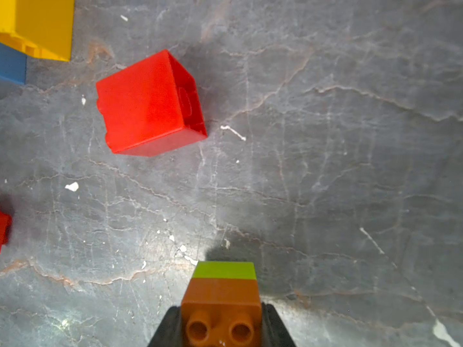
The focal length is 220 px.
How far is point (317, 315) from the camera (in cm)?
11.5
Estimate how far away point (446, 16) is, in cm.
8.9
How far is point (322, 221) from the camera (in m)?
0.110
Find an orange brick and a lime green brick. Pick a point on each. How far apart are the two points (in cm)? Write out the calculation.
Orange brick: pixel (221, 335), depth: about 8.2 cm
Lime green brick: pixel (225, 271), depth: about 10.7 cm
Gap across the image: about 1.4 cm
Depth gap = 10.7 - 8.2 = 2.5 cm
Distance = sqrt(gap across the image^2 + depth gap^2) = sqrt(1.4^2 + 2.5^2) = 2.9 cm
